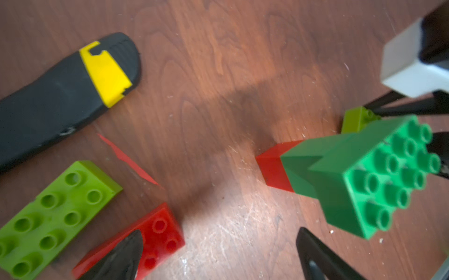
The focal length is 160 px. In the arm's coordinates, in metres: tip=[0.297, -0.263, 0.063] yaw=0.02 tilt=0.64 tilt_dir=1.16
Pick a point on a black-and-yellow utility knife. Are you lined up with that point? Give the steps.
Black-and-yellow utility knife: at (81, 86)
Where the gripper would land if lowered straight down: (204, 209)
Error right in the image ≈ -0.090 m
Error up in the image ≈ 0.089 m
Image right, in the arm's axes = (cos(yaw), sin(yaw)) = (cos(0.02), sin(0.02)) = (1.000, 0.020)
Image up, in the arm's axes = (-sin(yaw), cos(yaw)) = (-0.020, 1.000)
Move = error right × image right + error up × image up = -0.090 × (1.000, 0.020) + 0.089 × (-0.020, 1.000) = (-0.092, 0.087) m
Target = tip + move = (0.297, -0.263) + (-0.092, 0.087) = (0.205, -0.176) m
Distance to move = √((-0.092)² + 0.087²) = 0.127 m
Lined up (within 0.02 m)? 0.127 ≥ 0.02, so no
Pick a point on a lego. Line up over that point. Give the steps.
Lego: at (36, 234)
Where the gripper would land if lowered straight down: (204, 209)
Error right in the image ≈ -0.106 m
Error up in the image ≈ 0.001 m
Image right, in the arm's axes = (cos(yaw), sin(yaw)) = (cos(0.02), sin(0.02)) = (1.000, 0.020)
Image up, in the arm's axes = (-sin(yaw), cos(yaw)) = (-0.020, 1.000)
Move = error right × image right + error up × image up = -0.106 × (1.000, 0.020) + 0.001 × (-0.020, 1.000) = (-0.106, -0.001) m
Target = tip + move = (0.297, -0.263) + (-0.106, -0.001) = (0.191, -0.264) m
Distance to move = √((-0.106)² + (-0.001)²) = 0.106 m
Already lined up (within 0.02 m)? 0.106 ≥ 0.02, so no
